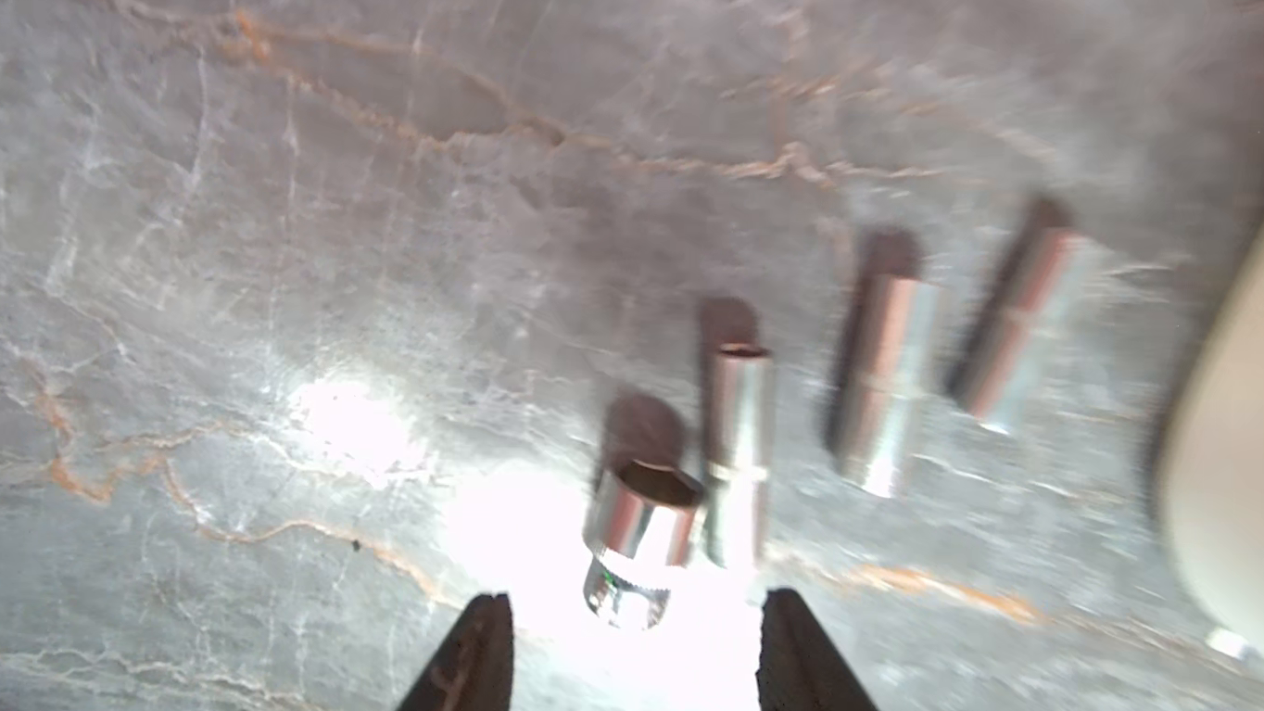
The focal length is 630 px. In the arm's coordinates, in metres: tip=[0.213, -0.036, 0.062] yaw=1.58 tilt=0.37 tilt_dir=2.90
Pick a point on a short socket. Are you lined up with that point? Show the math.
Short socket: at (640, 546)
Going straight down, the gripper lands at: (613, 476)
Error right in the picture ≈ 0.006 m
Error up in the picture ≈ -0.011 m
Picture right, in the arm's axes = (cos(yaw), sin(yaw)) = (cos(1.58), sin(1.58)) = (-0.009, 1.000)
Picture up, in the arm's axes = (-sin(yaw), cos(yaw)) = (-1.000, -0.009)
Move = error right × picture right + error up × picture up = 0.006 × (-0.009, 1.000) + (-0.011) × (-1.000, -0.009) = (0.011, 0.006) m
Goal = tip + move = (0.213, -0.036) + (0.011, 0.006) = (0.224, -0.030) m
Distance to move = √(0.011² + 0.006²) = 0.013 m
Lined up (within 0.02 m)? 0.013 < 0.02, so yes
